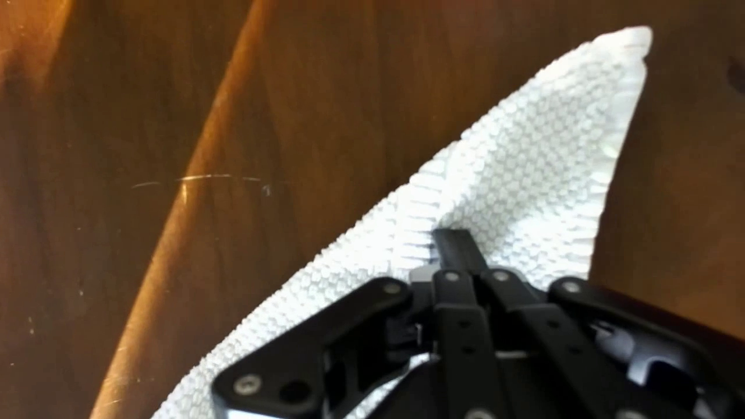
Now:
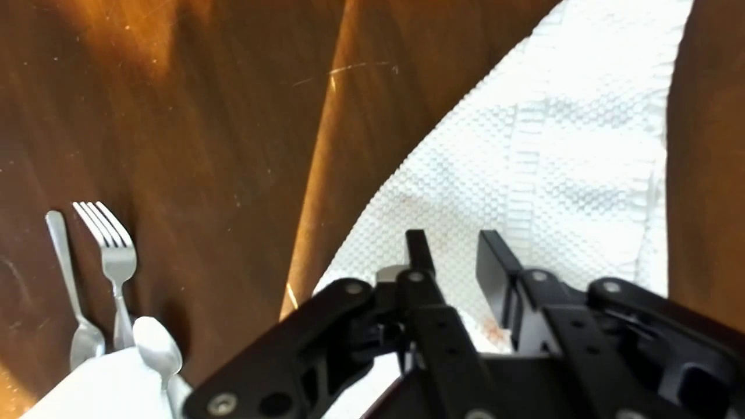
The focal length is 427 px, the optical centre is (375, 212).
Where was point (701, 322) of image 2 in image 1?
on the gripper
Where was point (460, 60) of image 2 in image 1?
[351, 193]
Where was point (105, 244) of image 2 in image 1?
out of view
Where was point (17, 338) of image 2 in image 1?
out of view
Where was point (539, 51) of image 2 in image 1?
[448, 202]
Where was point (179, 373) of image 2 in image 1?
out of view
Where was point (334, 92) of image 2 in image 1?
[184, 205]
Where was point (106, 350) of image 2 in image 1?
out of view
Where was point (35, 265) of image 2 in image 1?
out of view
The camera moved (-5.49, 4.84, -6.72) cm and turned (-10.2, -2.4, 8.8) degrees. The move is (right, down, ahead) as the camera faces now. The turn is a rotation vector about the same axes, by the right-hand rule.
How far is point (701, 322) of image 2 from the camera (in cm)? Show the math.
In image 1: it moves with the camera, so can't triangulate
Depth by eye ≈ 10.6 cm
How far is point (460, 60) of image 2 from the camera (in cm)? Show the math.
In image 1: (351, 193)
Lens distortion: small
Corrected for the turn = (351, 193) rotated by (10.2, 2.4, -8.8) degrees = (360, 118)
Shift in x = 360 - 460 = -100 px
Pixels from centre = 360 - 375 = -15 px
Depth = (focal length × move right - pixels from centre × move ahead) / shift = (427 × (-5.49) - (-15) × (-6.72)) / (-100) = (-2344.23 - 100.8) / (-100) = -2445.03 / (-100) = 24.5 cm
